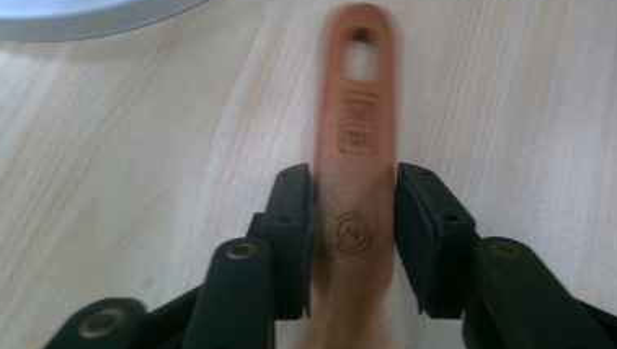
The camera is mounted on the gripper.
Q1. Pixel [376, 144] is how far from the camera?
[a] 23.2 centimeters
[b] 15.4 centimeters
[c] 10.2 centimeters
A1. [c] 10.2 centimeters

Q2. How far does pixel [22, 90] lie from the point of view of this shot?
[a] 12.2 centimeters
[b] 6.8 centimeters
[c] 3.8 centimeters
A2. [a] 12.2 centimeters

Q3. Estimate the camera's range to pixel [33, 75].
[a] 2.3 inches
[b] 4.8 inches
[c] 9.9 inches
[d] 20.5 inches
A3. [b] 4.8 inches

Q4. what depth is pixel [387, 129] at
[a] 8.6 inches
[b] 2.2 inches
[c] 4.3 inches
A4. [c] 4.3 inches

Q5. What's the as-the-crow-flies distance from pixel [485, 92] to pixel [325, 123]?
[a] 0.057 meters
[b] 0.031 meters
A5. [a] 0.057 meters

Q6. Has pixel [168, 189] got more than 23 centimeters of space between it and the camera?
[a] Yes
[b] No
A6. [b] No

